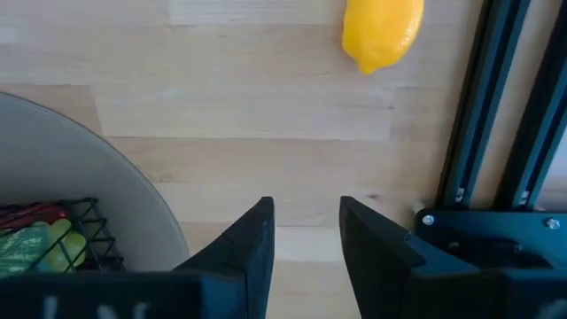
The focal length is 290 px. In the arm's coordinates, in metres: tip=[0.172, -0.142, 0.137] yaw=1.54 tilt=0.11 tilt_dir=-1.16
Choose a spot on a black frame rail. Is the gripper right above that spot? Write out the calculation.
Black frame rail: pixel (502, 14)
Going straight down, the gripper lands at: (311, 113)
Offset right in the image: about 0.131 m
Offset up in the image: about 0.075 m
Image right, in the arm's axes = (cos(yaw), sin(yaw)) = (cos(1.54), sin(1.54)) = (0.031, 1.000)
Image up, in the arm's axes = (-sin(yaw), cos(yaw)) = (-1.000, 0.031)
Move = offset right * image right + offset up * image up = 0.131 * (0.031, 1.000) + 0.075 * (-1.000, 0.031) = (-0.071, 0.133) m
New position = tip + move = (0.172, -0.142) + (-0.071, 0.133) = (0.101, -0.009) m
Length of the move = sqrt((-0.071)^2 + 0.133^2) = 0.151 m
Lined up (within 0.02 m)? 0.151 >= 0.02, so no
